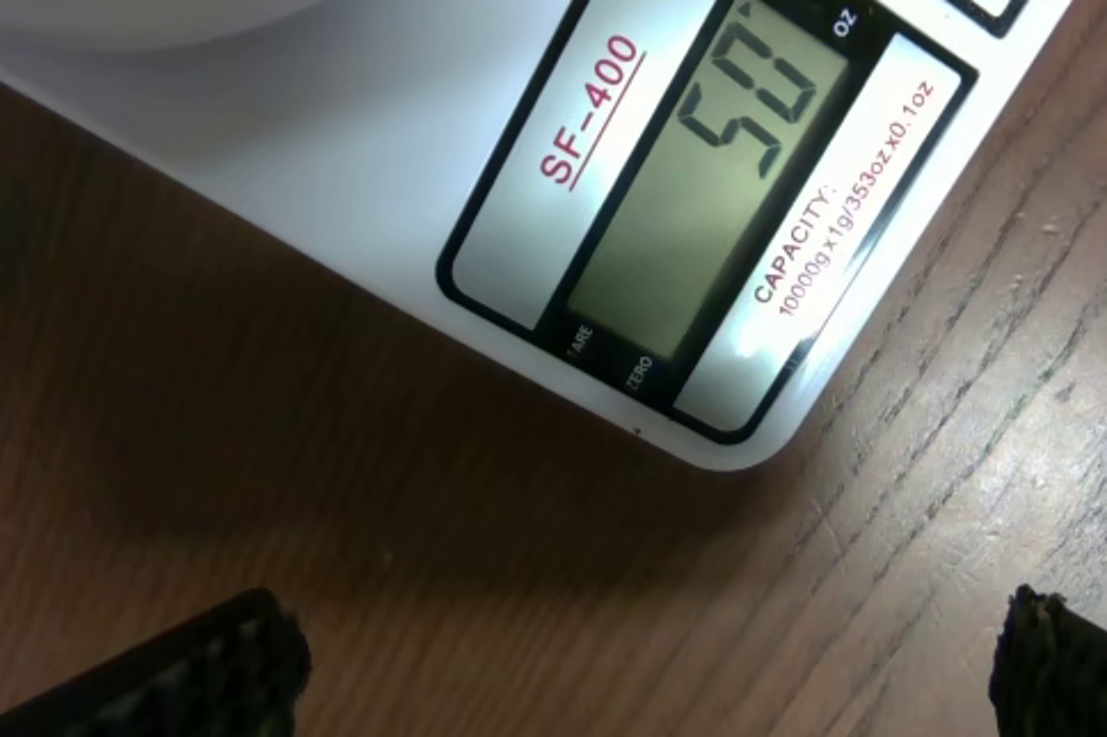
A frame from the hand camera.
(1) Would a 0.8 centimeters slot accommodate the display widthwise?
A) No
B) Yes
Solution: A)
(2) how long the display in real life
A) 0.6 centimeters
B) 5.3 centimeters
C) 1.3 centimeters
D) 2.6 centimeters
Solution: B)
